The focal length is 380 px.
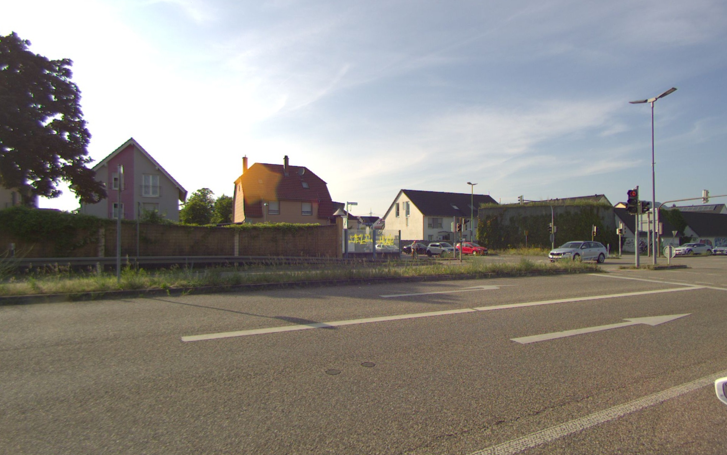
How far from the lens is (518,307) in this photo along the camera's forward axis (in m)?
7.34

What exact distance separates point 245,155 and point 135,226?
29.3 m

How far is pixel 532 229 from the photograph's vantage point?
52421 mm

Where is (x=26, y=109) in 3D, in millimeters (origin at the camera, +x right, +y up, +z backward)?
(-16046, 5412, -18206)

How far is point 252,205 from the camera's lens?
136 feet

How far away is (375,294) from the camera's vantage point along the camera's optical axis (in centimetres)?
831

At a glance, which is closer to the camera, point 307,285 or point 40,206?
point 307,285

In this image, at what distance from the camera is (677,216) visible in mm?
62095

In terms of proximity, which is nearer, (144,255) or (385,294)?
(385,294)

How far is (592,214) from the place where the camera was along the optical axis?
172 ft

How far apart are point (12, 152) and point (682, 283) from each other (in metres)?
28.3

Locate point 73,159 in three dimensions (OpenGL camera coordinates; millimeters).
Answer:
(-17791, 4021, -23451)

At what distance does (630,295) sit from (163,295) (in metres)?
10.7

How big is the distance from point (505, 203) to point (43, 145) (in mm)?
50840

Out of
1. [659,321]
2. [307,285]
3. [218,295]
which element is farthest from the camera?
[307,285]

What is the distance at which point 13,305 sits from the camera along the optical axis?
660 centimetres

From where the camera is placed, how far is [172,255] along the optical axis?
17.6 meters

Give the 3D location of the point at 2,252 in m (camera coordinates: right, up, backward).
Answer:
(-14.07, -0.93, -14.87)

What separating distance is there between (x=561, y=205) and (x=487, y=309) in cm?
5118

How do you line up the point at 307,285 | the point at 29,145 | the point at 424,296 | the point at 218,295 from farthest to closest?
the point at 29,145, the point at 307,285, the point at 424,296, the point at 218,295

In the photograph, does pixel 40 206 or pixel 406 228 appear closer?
pixel 40 206

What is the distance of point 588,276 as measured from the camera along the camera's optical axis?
1275 centimetres

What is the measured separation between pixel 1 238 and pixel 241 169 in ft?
93.5
